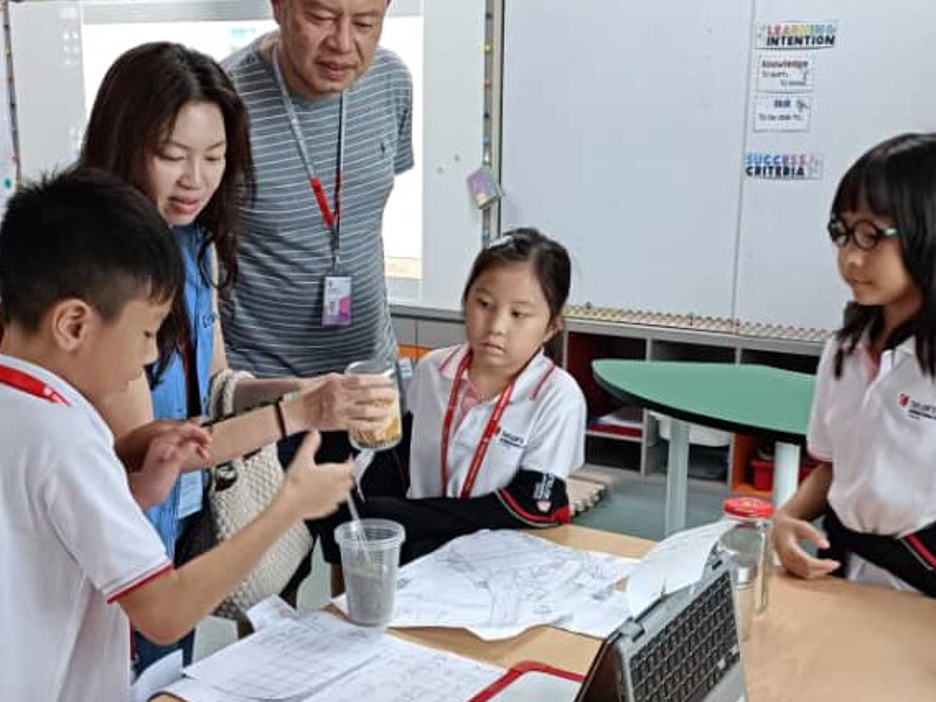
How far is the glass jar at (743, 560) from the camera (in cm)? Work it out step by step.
Opposite edges: (745, 496), (743, 640)
Real span ≈ 19.5 cm
Span in pixels = √((745 − 743)² + (640 − 496)²) = 144 px
Focal length ≈ 1170 px
Depth = focal length × real span / span in pixels = 1170 × 19.5 / 144 = 158.4 cm
